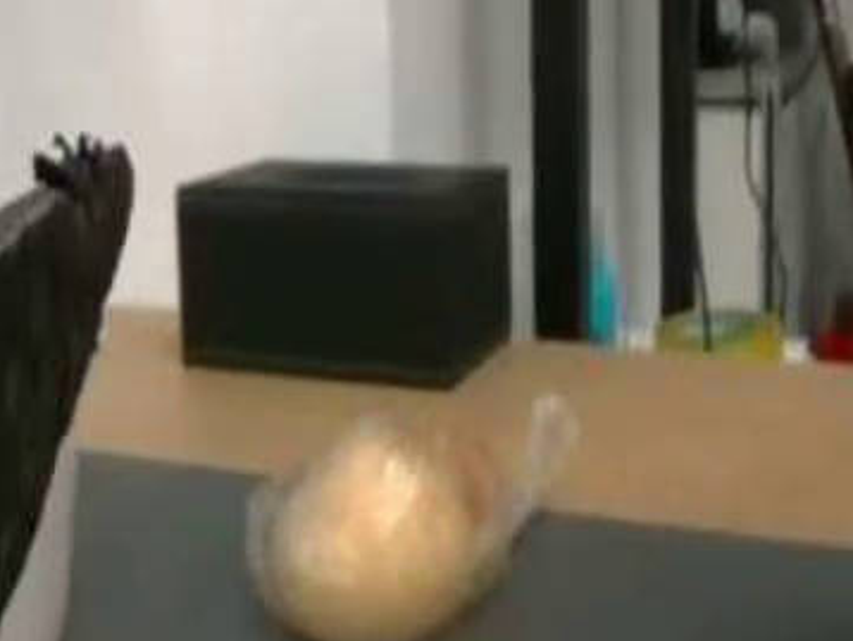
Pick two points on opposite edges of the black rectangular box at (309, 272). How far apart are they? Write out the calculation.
Physical span ≈ 22.5 cm
Opposite edges: (180, 269), (508, 278)
Span in the image = √((508 - 180)² + (278 - 269)²) = 328 px
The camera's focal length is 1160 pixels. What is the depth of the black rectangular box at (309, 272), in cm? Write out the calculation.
Depth = focal length · physical span / span in the image = 1160 · 22.5 / 328 = 79.6 cm
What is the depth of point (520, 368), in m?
0.779
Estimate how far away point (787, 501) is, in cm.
56.7
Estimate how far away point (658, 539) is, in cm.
52.9
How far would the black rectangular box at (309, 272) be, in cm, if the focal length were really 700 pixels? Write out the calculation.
Depth = focal length · physical span / span in the image = 700 · 22.5 / 328 = 48.0 cm
